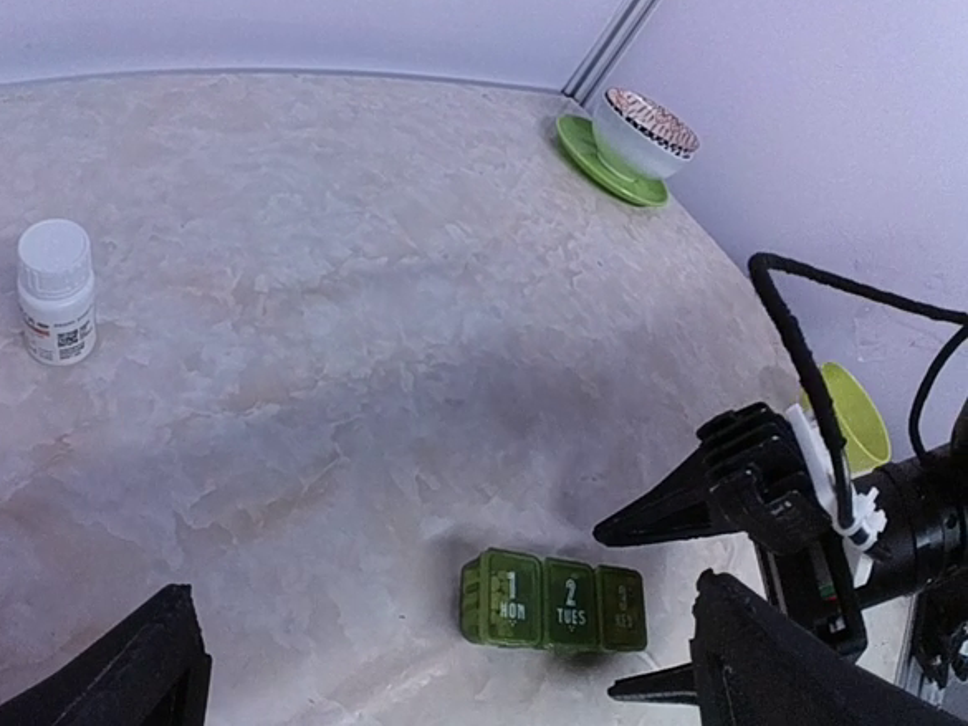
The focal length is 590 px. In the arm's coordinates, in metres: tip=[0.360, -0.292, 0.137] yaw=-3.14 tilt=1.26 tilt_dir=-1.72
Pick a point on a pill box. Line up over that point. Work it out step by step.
Pill box: at (551, 602)
Going straight down, the gripper lands at: (292, 697)
Offset right in the picture ≈ 0.098 m
Offset up in the picture ≈ 0.044 m
Picture right, in the arm's axes = (cos(yaw), sin(yaw)) = (cos(-3.14), sin(-3.14)) = (-1.000, -0.002)
Picture up, in the arm's axes = (-sin(yaw), cos(yaw)) = (0.002, -1.000)
Move = offset right * picture right + offset up * picture up = 0.098 * (-1.000, -0.002) + 0.044 * (0.002, -1.000) = (-0.098, -0.044) m
New position = tip + move = (0.360, -0.292) + (-0.098, -0.044) = (0.262, -0.336) m
Length of the move = sqrt((-0.098)^2 + (-0.044)^2) = 0.107 m
Lined up before moving (within 0.02 m)? 0.107 >= 0.02, so no
